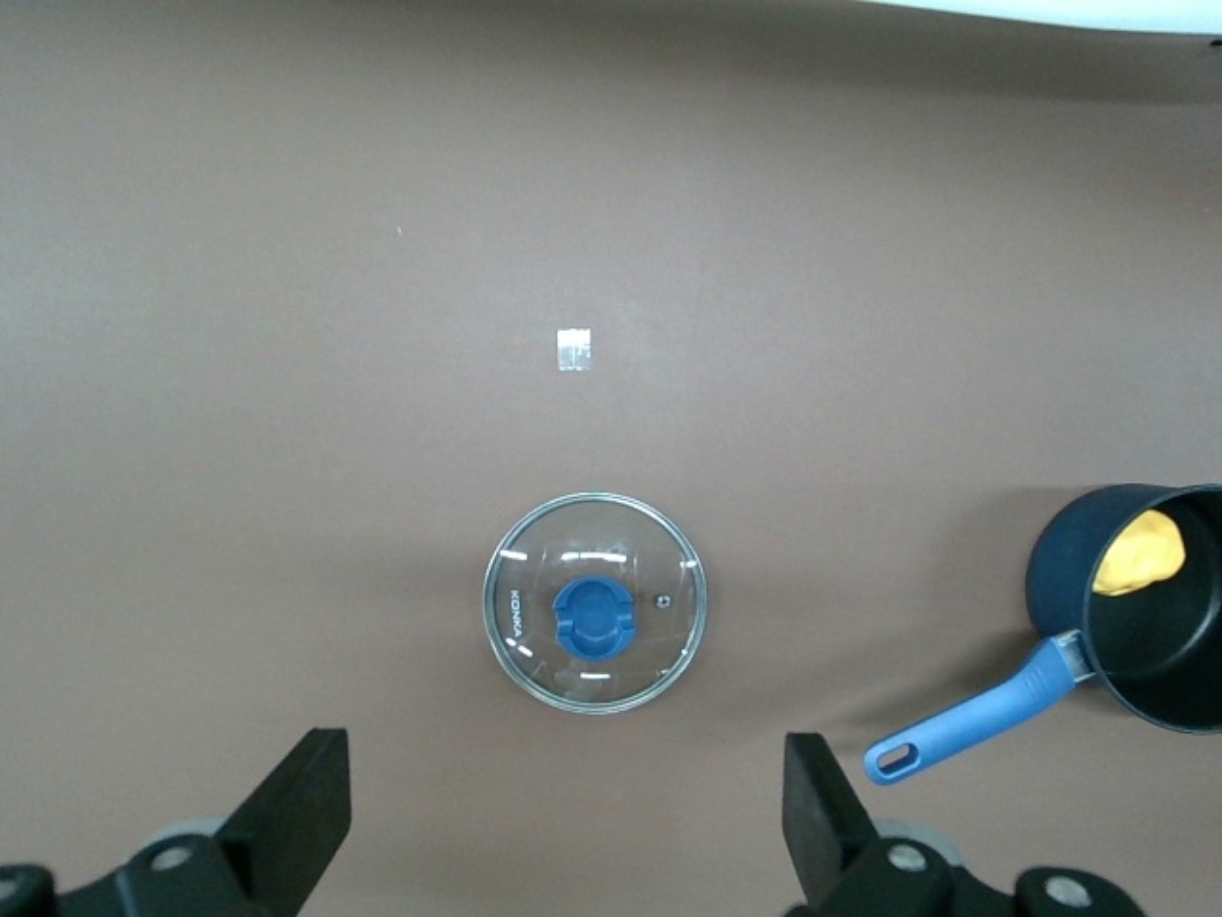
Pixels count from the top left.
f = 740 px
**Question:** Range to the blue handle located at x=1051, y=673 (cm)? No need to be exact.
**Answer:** 49 cm

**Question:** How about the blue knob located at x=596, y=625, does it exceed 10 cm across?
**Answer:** no

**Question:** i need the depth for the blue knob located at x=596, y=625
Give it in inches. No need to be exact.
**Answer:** 21 in

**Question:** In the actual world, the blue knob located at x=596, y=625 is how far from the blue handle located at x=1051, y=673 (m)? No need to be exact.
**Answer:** 0.31 m

